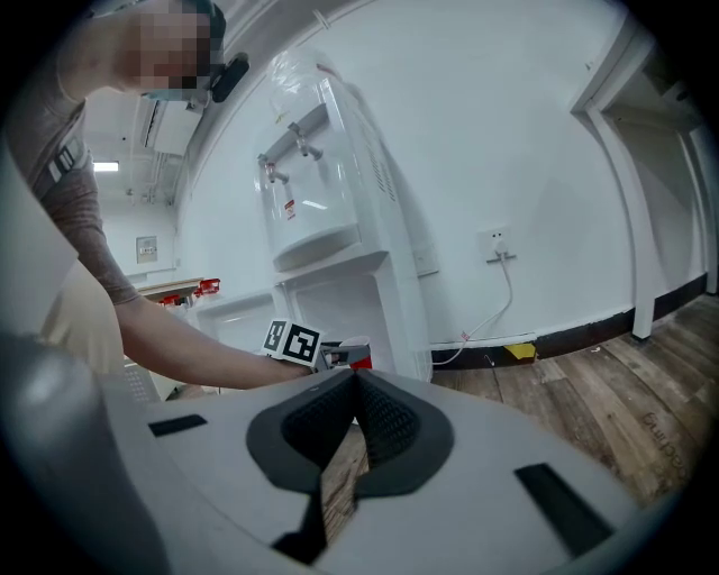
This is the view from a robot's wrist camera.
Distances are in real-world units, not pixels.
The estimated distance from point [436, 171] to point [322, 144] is 336 millimetres.
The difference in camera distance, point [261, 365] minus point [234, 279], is -872 millimetres.
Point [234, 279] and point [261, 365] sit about 1183 millimetres from each other.
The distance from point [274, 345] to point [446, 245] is 488 millimetres.
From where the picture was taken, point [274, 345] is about 244 millimetres away.
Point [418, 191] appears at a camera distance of 464 millimetres.
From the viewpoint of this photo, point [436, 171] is 427 millimetres away.
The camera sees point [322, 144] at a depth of 303 millimetres.
